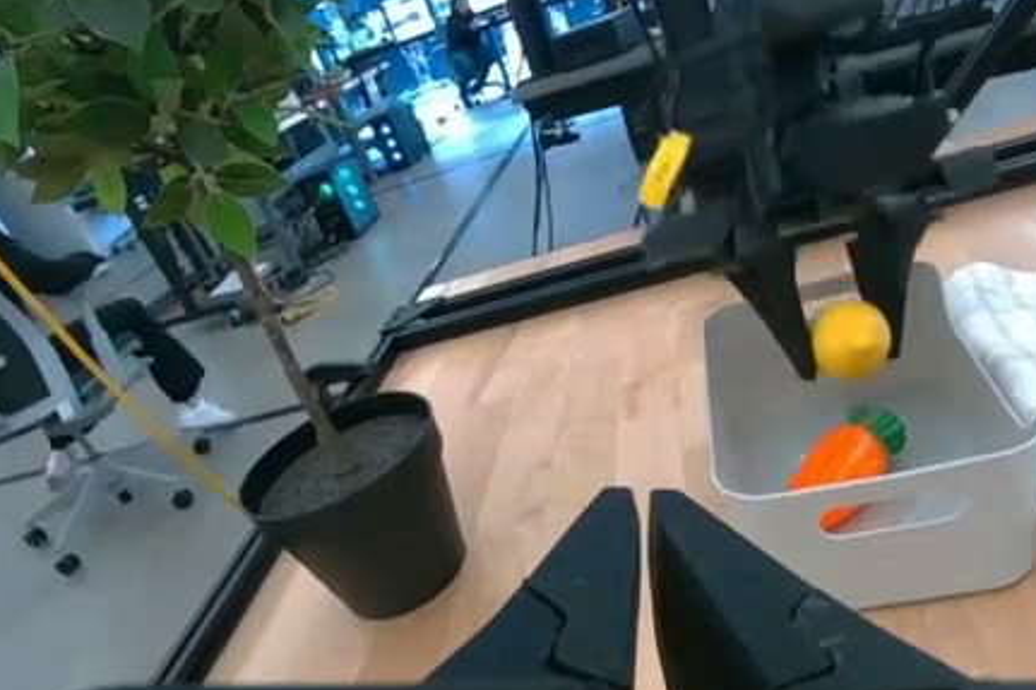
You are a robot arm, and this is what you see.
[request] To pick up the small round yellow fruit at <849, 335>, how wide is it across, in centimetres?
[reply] 3.8 cm
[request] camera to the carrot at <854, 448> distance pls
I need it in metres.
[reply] 0.402 m
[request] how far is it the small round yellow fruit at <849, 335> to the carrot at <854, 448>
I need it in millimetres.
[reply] 59 mm
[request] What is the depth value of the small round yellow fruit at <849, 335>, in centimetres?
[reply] 39.3 cm
